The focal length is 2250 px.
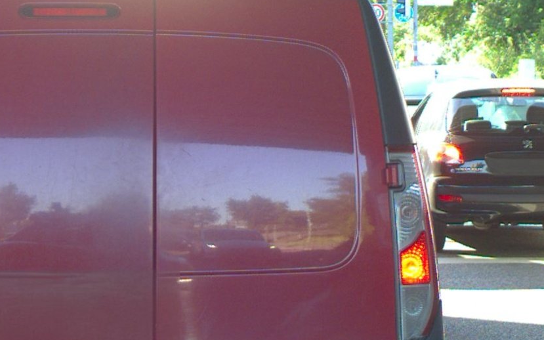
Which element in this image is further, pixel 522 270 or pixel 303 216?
pixel 522 270

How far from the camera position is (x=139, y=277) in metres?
5.07

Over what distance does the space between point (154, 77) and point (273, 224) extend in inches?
17.0

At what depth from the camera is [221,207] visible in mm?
5095

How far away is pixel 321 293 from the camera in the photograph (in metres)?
5.12

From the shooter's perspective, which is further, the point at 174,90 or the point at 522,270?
the point at 522,270

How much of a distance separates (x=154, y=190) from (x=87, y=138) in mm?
192

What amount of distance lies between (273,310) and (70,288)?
18.2 inches

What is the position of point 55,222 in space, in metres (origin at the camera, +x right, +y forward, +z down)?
(-0.49, 5.06, 0.12)

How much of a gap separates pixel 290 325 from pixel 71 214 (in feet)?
1.83

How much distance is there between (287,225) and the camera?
16.8ft

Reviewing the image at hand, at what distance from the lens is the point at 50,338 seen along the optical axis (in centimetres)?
503

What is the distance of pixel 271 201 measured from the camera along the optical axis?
511 cm

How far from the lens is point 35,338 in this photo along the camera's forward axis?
5057mm

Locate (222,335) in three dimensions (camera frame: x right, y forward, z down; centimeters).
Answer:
(-11, 508, 37)

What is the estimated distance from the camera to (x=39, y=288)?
200 inches

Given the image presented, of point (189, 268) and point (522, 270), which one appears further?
point (522, 270)

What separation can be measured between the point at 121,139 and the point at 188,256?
1.00 feet

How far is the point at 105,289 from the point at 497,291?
10790mm

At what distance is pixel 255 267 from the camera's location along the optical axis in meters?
5.11

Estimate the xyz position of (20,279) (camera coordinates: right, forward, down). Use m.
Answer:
(-0.57, 5.06, 0.25)
